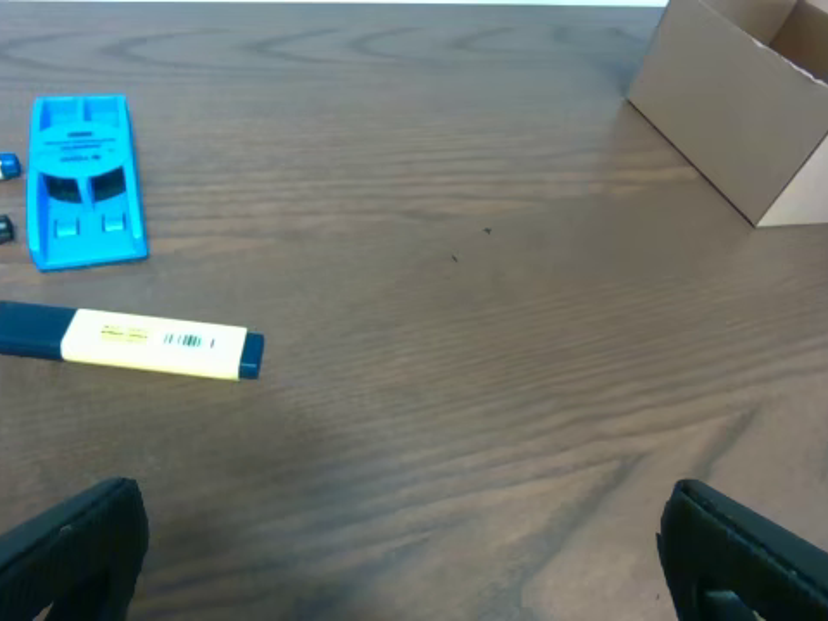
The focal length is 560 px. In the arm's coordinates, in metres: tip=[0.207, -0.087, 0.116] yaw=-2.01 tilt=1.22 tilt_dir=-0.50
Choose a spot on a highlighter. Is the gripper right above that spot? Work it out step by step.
Highlighter: pixel (52, 333)
Where the gripper would land: below the image
Gap right in the image: about -0.131 m
Gap up in the image: about 0.113 m
Image right, in the arm's axes = (cos(yaw), sin(yaw)) = (cos(-2.01), sin(-2.01)) = (-0.425, -0.905)
Image up, in the arm's axes = (-sin(yaw), cos(yaw)) = (0.905, -0.425)
Move = gap right * image right + gap up * image up = -0.131 * (-0.425, -0.905) + 0.113 * (0.905, -0.425) = (0.158, 0.071) m
Target = tip + move = (0.207, -0.087) + (0.158, 0.071) = (0.365, -0.016) m
Distance to move = sqrt(0.158^2 + 0.071^2) = 0.173 m
Lined up (within 0.02 m)? 0.173 >= 0.02, so no
